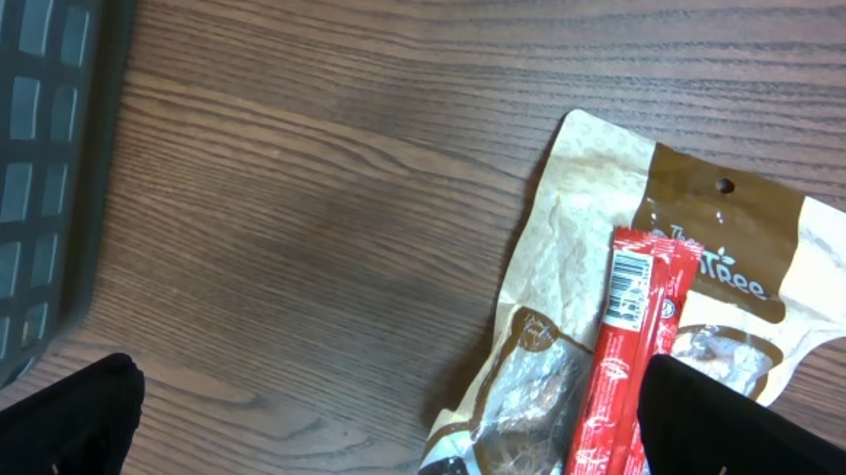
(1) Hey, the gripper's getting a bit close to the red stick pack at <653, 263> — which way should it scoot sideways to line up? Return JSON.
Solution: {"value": "right"}
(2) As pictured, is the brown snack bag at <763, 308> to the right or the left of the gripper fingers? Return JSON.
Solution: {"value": "right"}
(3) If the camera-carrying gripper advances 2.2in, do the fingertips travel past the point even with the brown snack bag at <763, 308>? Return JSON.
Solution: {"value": false}
